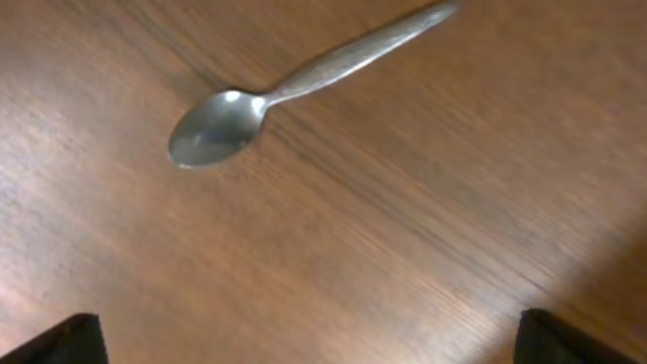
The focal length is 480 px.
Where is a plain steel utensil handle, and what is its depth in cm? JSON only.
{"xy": [336, 64], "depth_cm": 20.1}
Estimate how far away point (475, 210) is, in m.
0.21
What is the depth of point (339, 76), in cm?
20.3
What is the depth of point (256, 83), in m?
0.21
